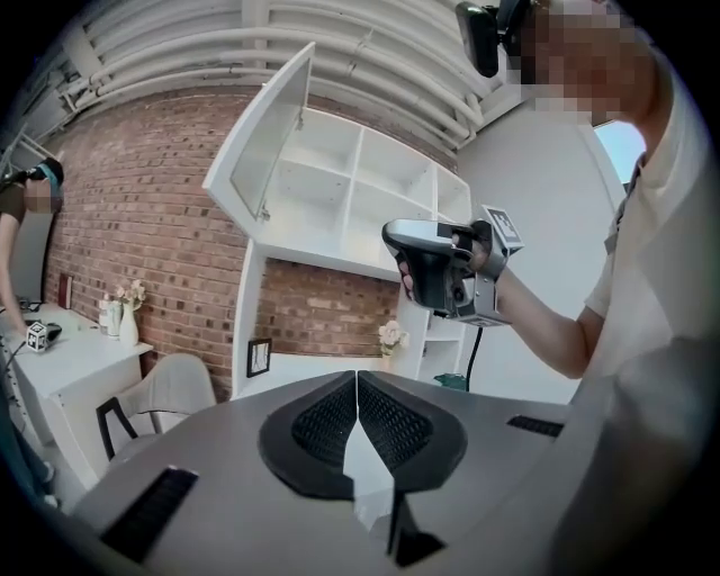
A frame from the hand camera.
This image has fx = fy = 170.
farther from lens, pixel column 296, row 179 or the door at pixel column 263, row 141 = Pixel column 296, row 179.
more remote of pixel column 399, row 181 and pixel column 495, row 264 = Pixel column 399, row 181.
